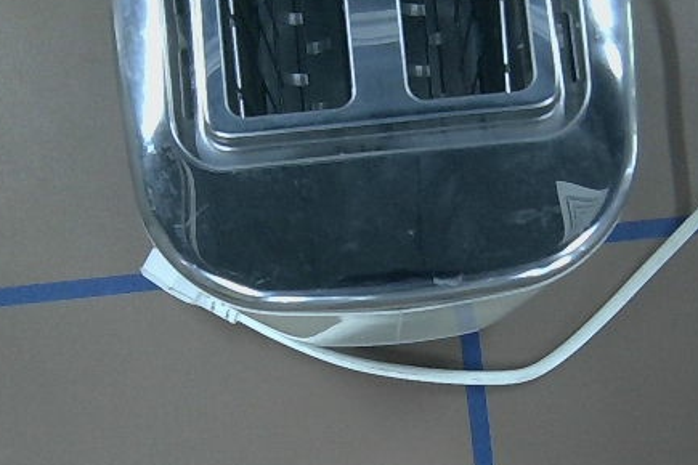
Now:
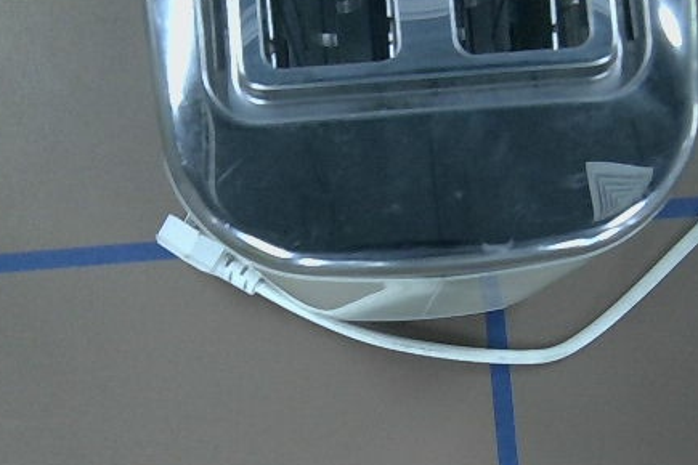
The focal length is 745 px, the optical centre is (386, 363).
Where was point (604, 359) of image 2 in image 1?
[577, 377]
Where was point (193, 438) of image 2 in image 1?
[180, 462]
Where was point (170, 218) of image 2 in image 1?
[154, 252]
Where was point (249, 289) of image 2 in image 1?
[231, 318]
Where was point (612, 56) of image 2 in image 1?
[555, 98]
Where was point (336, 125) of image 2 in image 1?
[296, 170]
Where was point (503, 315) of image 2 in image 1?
[477, 337]
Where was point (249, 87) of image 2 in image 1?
[215, 135]
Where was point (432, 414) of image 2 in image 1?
[412, 434]
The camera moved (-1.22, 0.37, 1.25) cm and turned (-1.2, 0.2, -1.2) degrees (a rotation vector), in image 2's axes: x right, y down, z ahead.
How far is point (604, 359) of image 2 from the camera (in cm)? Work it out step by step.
Match in image 1: (577, 377)
Lens distortion: small
With the camera's turn undone = (577, 377) rotated by (1.2, -0.2, 1.2) degrees = (574, 365)
Shift in x = 574 - 604 = -30 px
Pixels from centre = 574 - 386 = 188 px
Depth = (focal length * move right - pixels from centre * move ahead) / shift = (745 * (-1.22) - 188 * 1.25) / (-30) = (-908.9 - 235) / (-30) = -1143.9 / (-30) = 38.1 cm
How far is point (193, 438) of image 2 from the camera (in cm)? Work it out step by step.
Match in image 1: (180, 462)
Lens distortion: small
With the camera's turn undone = (180, 462) rotated by (1.2, -0.2, 1.2) degrees = (176, 442)
Shift in x = 176 - 193 = -17 px
Pixels from centre = 176 - 386 = -210 px
Depth = (focal length * move right - pixels from centre * move ahead) / shift = (745 * (-1.22) - (-210) * 1.25) / (-17) = (-908.9 - (-262.5)) / (-17) = -646.4 / (-17) = 38.0 cm
